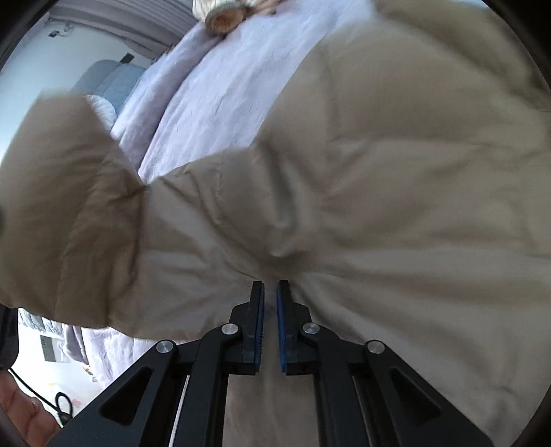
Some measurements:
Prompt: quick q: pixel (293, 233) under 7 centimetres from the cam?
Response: no

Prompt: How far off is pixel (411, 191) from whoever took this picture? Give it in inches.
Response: 3.7 inches

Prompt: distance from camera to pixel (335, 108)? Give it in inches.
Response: 4.5 inches

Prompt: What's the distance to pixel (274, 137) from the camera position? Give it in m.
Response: 0.146 metres

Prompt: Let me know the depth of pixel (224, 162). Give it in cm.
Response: 17.0 centimetres

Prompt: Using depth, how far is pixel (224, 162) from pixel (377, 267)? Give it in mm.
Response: 142 millimetres

